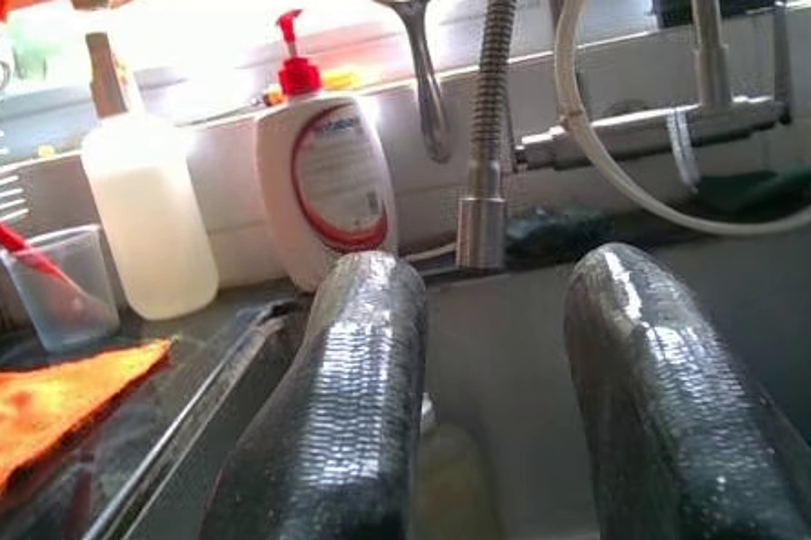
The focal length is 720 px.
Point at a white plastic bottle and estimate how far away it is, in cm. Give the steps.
Location: (324, 182)
Endpoints: (256, 162), (376, 132)
Apparent size = sqrt((376 - 256)**2 + (162 - 132)**2) = 124 px
True size ~ 8.5 cm
Depth = focal length * true size / apparent size = 720 * 8.5 / 124 = 49.4 cm
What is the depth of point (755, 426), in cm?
6.1
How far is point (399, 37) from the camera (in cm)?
55.2
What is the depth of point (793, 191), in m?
0.476
